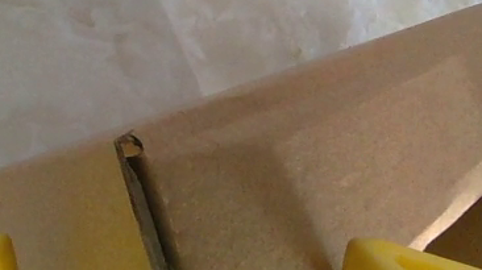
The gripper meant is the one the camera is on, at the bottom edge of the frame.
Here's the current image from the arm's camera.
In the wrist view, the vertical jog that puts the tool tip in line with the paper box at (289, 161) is 1.6cm up.
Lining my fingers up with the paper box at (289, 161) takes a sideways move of 2.0cm right.
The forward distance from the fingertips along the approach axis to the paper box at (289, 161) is 0.9cm.
